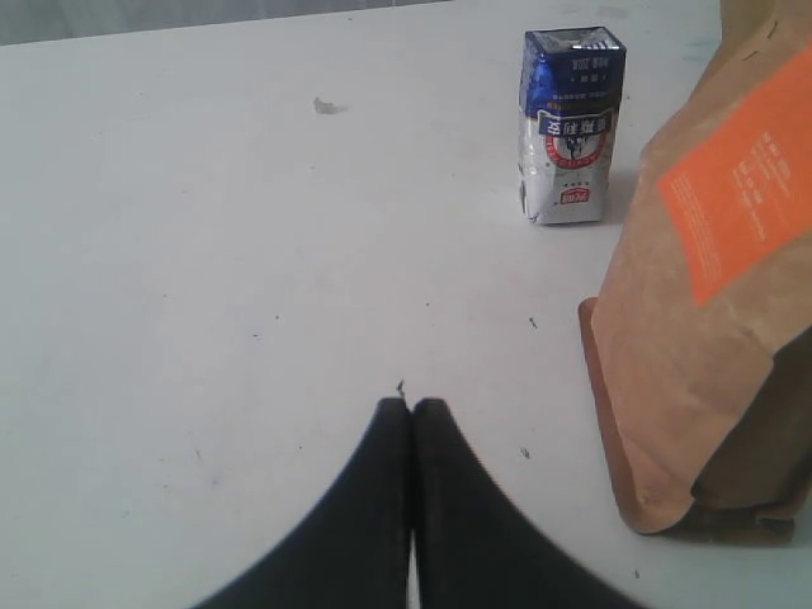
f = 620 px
### how far left-right is the brown pouch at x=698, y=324 relative to the hand
Measure in metres. Roughly is fine.
right: 0.09

### Give me the in-plane correction for aiming the gripper at the orange label. Measure in metres. Roughly is fine.
right: 0.10, then up: 0.03

### The orange label is how far from the camera, in metres? Roughly is fine. Number only.
0.19

